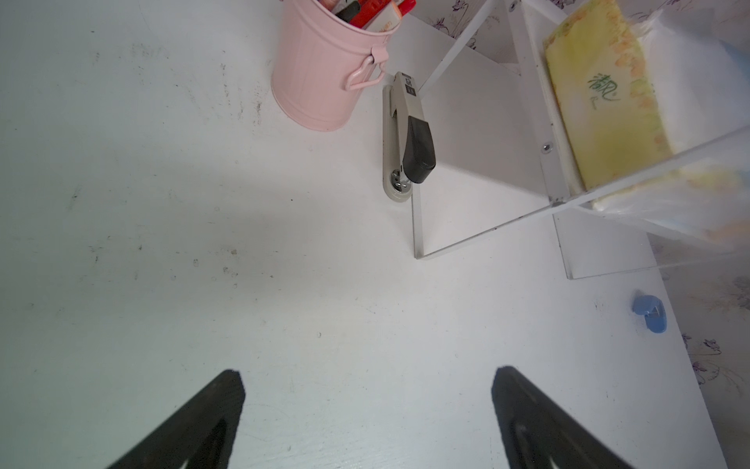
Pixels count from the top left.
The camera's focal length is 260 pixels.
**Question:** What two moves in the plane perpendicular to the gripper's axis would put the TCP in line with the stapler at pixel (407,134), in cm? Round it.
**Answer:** It's 4 centimetres right and 5 centimetres up.

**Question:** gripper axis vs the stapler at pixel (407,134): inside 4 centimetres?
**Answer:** Nope

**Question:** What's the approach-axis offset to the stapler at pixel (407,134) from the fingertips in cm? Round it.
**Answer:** Around 23 centimetres to go.

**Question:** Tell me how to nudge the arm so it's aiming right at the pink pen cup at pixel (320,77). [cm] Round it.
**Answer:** Adjust 4 centimetres left and 10 centimetres up.

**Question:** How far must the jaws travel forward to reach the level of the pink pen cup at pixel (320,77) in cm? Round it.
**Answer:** About 20 centimetres, forward only.

